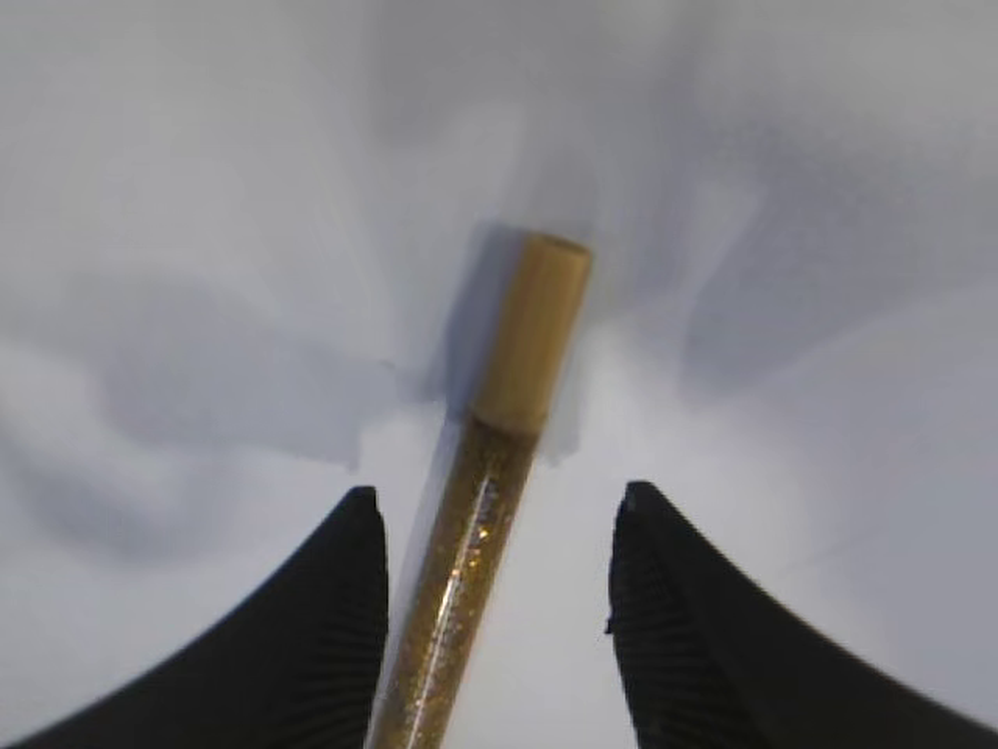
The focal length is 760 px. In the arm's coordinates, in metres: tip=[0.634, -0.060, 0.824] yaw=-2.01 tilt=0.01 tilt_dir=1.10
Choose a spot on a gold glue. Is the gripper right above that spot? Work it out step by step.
Gold glue: at (485, 532)
Going straight down, the gripper lands at: (493, 451)
Error right in the picture ~ -0.002 m
Error up in the picture ~ -0.017 m
Picture right, in the arm's axes = (cos(yaw), sin(yaw)) = (cos(-2.01), sin(-2.01)) = (-0.425, -0.905)
Picture up, in the arm's axes = (-sin(yaw), cos(yaw)) = (0.905, -0.425)
Move = error right * picture right + error up * picture up = -0.002 * (-0.425, -0.905) + (-0.017) * (0.905, -0.425) = (-0.015, 0.009) m
Goal = tip + move = (0.634, -0.060) + (-0.015, 0.009) = (0.619, -0.051) m
Length of the move = sqrt((-0.015)**2 + 0.009**2) = 0.017 m
Lined up (within 0.02 m)? 0.017 < 0.02, so yes
